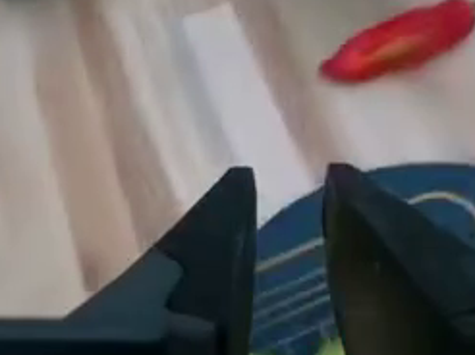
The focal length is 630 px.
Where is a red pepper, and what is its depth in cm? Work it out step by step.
Position in the image: (391, 47)
Edge pixels: (395, 18), (416, 65)
Apparent size = √((416 - 395)² + (65 - 18)²) = 51 px
Physical size ≈ 4.1 cm
Distance from the camera = focal length · physical size / apparent size = 630 · 4.1 / 51 = 50.6 cm
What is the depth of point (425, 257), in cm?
7.1
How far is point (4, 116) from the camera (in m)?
0.490
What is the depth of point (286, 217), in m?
0.440
